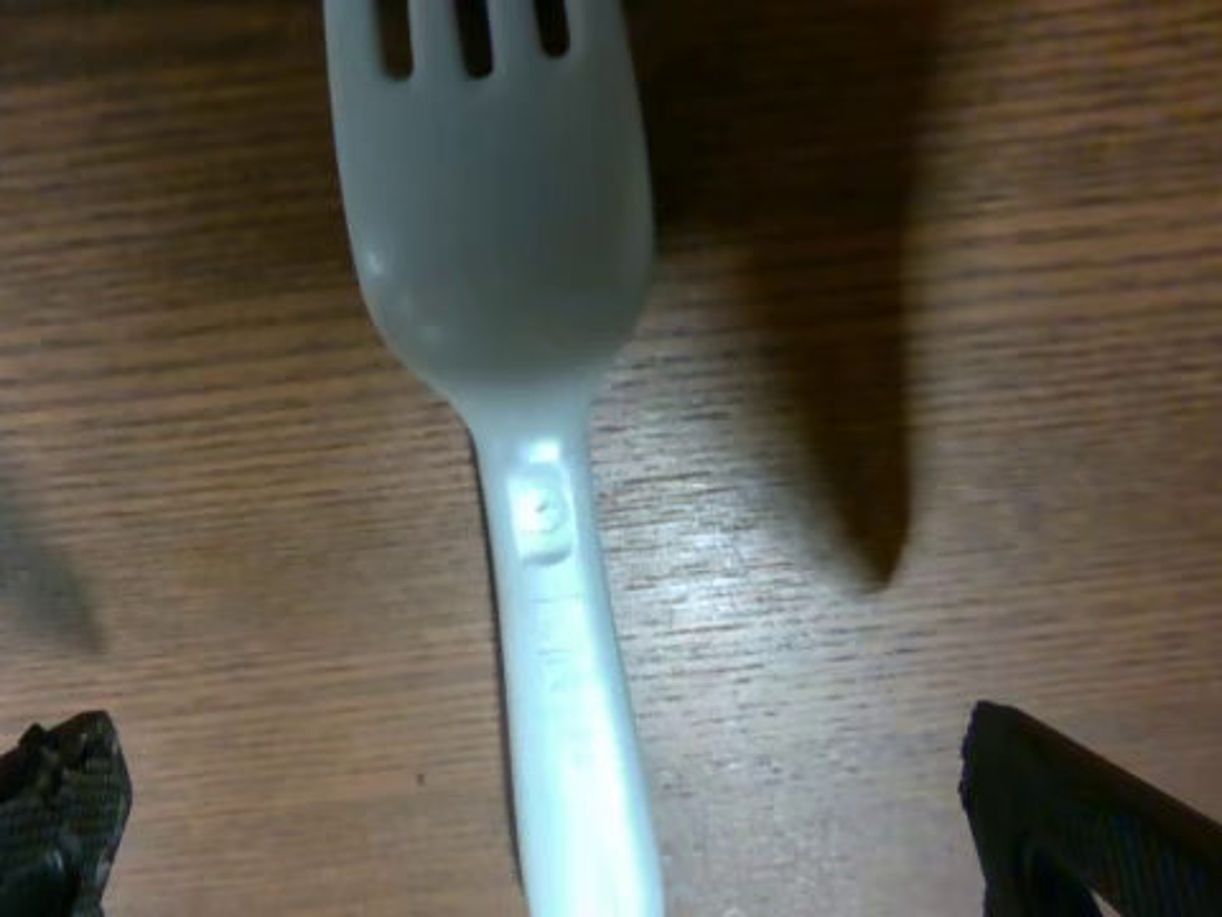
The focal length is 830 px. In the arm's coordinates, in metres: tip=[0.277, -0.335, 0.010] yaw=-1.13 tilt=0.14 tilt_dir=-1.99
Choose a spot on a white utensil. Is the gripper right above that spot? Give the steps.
White utensil: pixel (492, 164)
Spot straight below the gripper: (511, 672)
Offset right in the picture ≈ -0.002 m
Offset up in the picture ≈ 0.064 m
Picture right, in the arm's axes = (cos(yaw), sin(yaw)) = (cos(-1.13), sin(-1.13)) = (0.427, -0.904)
Picture up, in the arm's axes = (-sin(yaw), cos(yaw)) = (0.904, 0.427)
Move = offset right · picture right + offset up · picture up = -0.002 · (0.427, -0.904) + 0.064 · (0.904, 0.427) = (0.057, 0.029) m
New position = tip + move = (0.277, -0.335) + (0.057, 0.029) = (0.334, -0.306) m
Length of the move = √(0.057² + 0.029²) = 0.064 m
Lined up (within 0.02 m)? 0.064 ≥ 0.02, so no
